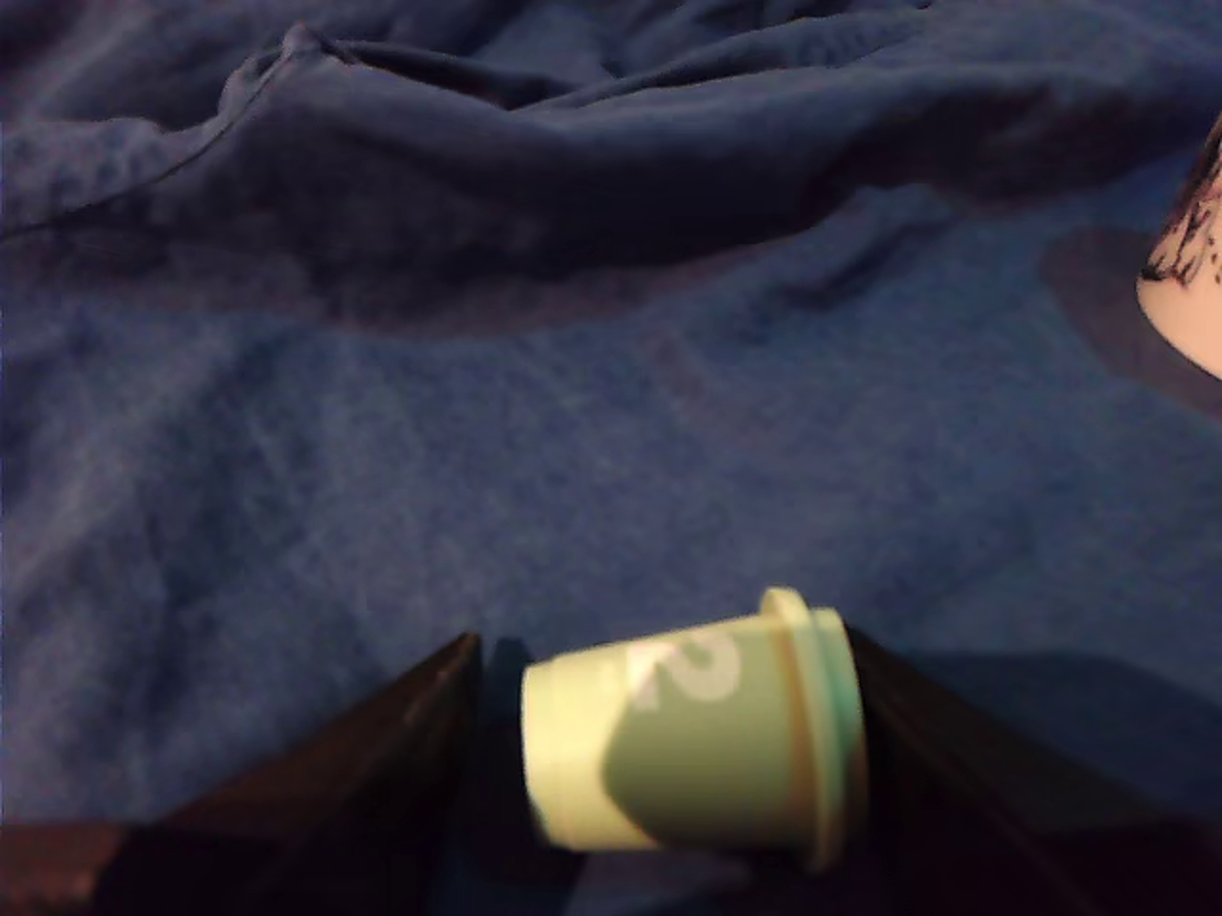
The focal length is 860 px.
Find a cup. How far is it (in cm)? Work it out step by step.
Position in the image: (711, 735)
Opposite edges: (524, 728), (863, 728)
Apparent span = 863 - 524 = 339 px
True span ≈ 4.2 cm
Distance from the camera = focal length · true span / apparent span = 860 · 4.2 / 339 = 10.7 cm
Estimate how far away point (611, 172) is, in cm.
17.4
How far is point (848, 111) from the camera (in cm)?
18.8
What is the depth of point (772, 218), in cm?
19.8
